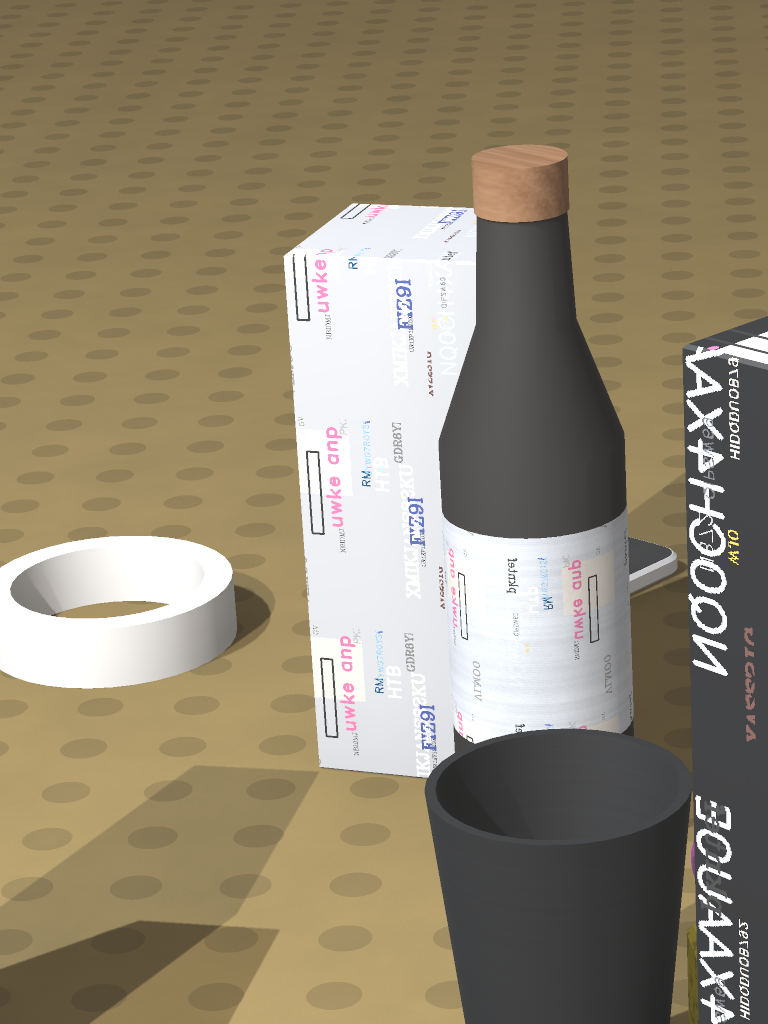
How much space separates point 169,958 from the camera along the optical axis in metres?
0.977

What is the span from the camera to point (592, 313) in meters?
1.594

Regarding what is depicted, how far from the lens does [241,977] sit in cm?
96.3

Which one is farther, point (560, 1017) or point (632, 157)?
point (632, 157)

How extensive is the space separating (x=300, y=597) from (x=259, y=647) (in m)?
0.052

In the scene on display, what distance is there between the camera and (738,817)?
0.623m

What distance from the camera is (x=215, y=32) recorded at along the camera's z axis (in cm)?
230.9

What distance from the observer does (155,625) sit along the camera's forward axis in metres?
1.176

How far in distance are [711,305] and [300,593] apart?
417mm

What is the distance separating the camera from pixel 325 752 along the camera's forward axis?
1098 millimetres

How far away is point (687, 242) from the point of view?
1.708 meters

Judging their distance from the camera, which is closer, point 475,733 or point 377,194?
point 475,733

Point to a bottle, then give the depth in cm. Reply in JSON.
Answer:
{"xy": [532, 480], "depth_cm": 97.5}

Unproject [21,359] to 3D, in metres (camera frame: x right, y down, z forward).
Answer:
(-0.183, -0.077, 1.576)

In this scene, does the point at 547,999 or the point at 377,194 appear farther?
the point at 377,194

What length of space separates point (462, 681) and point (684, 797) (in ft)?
0.634

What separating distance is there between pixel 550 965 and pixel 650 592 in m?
0.425

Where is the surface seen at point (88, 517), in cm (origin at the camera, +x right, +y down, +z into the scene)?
(-12.9, 0.2, 135.4)
